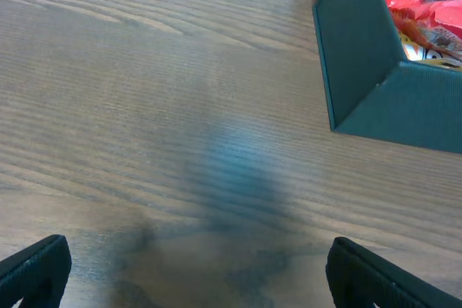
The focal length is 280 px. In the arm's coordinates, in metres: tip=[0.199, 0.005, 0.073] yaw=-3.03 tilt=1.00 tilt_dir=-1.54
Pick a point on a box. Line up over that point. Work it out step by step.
Box: at (399, 101)
Where the gripper would land: (175, 281)
Offset right in the image ≈ 0.147 m
Offset up in the image ≈ 0.112 m
Image right, in the arm's axes = (cos(yaw), sin(yaw)) = (cos(-3.03), sin(-3.03)) = (-0.994, -0.111)
Image up, in the arm's axes = (-sin(yaw), cos(yaw)) = (0.111, -0.994)
Move = offset right × image right + offset up × image up = 0.147 × (-0.994, -0.111) + 0.112 × (0.111, -0.994) = (-0.134, -0.128) m
Goal = tip + move = (0.199, 0.005) + (-0.134, -0.128) = (0.065, -0.123) m
Length of the move = √((-0.134)² + (-0.128)²) = 0.185 m
Lined up before the move (within 0.02 m)? 0.185 ≥ 0.02, so no
